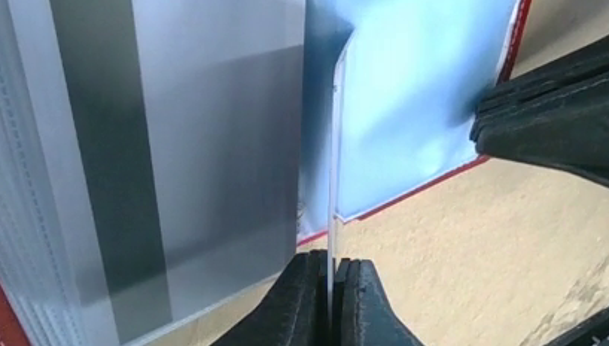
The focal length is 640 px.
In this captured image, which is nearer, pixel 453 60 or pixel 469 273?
pixel 453 60

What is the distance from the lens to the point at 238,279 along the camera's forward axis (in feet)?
0.544

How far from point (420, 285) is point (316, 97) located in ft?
0.389

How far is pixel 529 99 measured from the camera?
176mm

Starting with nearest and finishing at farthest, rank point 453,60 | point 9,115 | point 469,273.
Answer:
point 9,115
point 453,60
point 469,273

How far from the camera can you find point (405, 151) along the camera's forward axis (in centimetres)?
18.5

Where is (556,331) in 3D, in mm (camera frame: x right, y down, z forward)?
(148, 93, 362)

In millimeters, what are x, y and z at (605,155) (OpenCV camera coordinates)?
(88, -5, 179)

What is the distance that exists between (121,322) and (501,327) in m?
0.219

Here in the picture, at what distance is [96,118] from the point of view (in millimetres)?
120

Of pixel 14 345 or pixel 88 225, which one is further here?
pixel 14 345

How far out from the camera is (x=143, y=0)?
11.2 cm

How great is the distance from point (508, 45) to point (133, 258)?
0.387 feet

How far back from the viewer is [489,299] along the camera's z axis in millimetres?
288

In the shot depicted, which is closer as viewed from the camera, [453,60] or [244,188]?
[244,188]

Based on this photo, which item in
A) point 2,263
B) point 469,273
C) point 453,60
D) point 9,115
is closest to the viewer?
point 9,115

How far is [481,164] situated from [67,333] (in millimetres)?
144

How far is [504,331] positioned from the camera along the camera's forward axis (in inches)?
12.52

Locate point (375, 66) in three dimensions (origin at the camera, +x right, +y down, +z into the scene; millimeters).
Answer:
(18, -27, 161)

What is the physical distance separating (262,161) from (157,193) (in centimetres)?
2.5

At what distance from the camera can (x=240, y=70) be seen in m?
0.131

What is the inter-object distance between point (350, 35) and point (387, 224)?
0.082 metres

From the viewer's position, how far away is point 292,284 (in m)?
0.118
